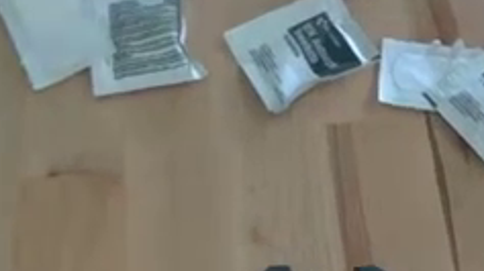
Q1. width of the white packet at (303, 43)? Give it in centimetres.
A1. 5.7 centimeters

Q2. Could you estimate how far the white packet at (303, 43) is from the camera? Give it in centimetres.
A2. 30.3 centimeters

